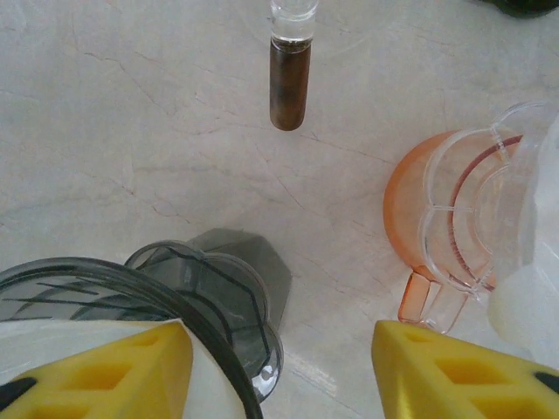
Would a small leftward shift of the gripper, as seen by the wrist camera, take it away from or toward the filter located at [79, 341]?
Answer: toward
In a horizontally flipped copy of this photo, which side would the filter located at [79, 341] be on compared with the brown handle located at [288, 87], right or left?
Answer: right
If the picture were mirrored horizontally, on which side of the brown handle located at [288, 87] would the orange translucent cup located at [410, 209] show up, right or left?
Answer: left
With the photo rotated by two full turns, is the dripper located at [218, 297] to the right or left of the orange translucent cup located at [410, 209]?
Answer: left
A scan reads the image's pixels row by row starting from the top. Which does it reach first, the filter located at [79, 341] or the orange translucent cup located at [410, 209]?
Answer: the orange translucent cup
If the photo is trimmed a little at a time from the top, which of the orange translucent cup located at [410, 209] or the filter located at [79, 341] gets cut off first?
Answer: the orange translucent cup
